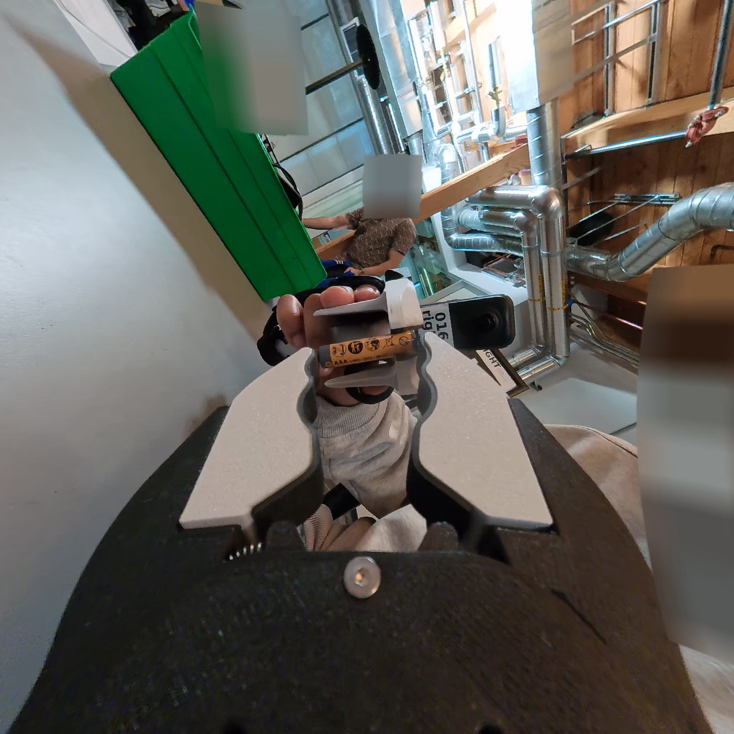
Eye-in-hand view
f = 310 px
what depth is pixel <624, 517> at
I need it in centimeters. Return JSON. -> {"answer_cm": 28.4}
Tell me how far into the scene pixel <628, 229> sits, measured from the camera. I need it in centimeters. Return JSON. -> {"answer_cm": 273.0}
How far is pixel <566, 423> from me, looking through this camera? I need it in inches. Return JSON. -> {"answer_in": 106.1}
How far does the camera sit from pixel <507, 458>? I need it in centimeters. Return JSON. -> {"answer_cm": 7.5}
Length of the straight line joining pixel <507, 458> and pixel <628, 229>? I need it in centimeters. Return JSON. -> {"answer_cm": 371.8}
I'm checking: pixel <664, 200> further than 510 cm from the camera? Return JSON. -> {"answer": false}
